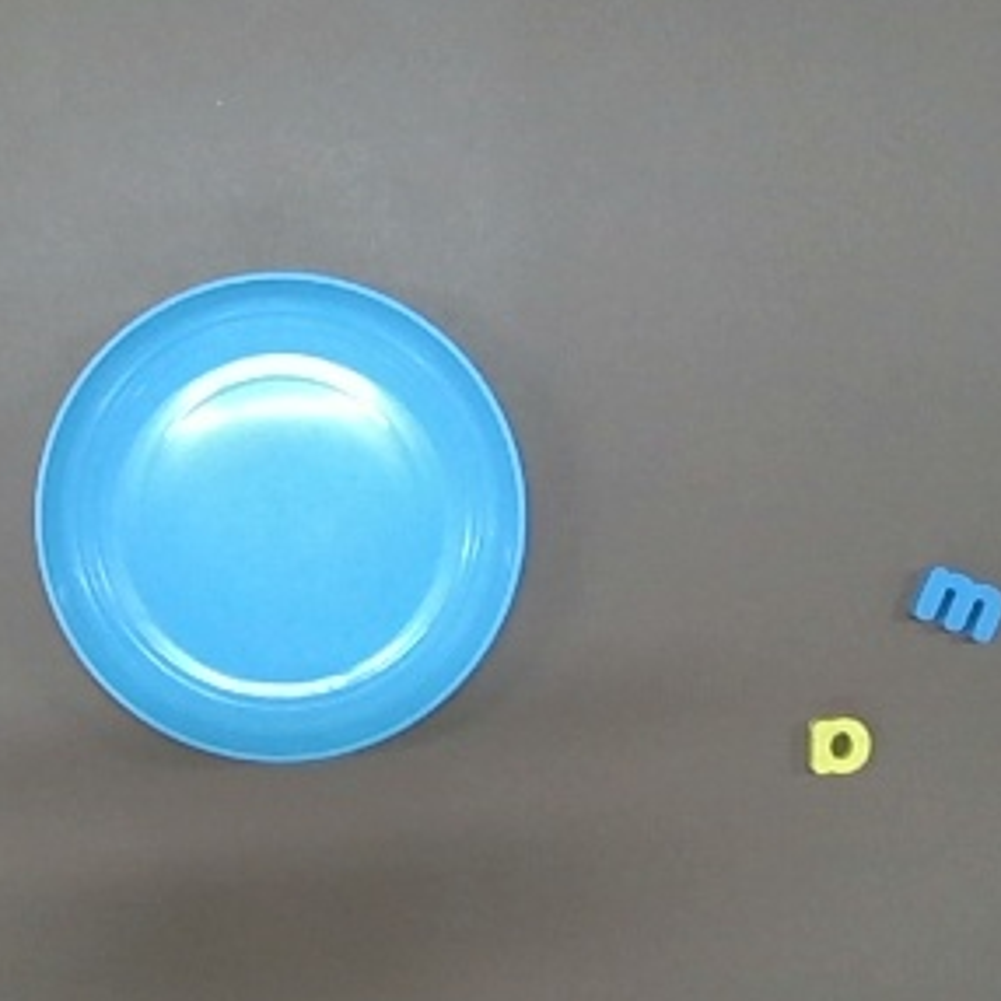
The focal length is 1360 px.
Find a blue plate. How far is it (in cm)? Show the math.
Position in the image: (281, 488)
Edge pixels: (36, 518), (523, 518)
Apparent size = 523 - 36 = 487 px
True size: about 19.6 cm
Distance from the camera = focal length * true size / apparent size = 1360 * 19.6 / 487 = 54.7 cm
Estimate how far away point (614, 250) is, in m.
0.559
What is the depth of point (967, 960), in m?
0.597
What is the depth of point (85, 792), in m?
0.581
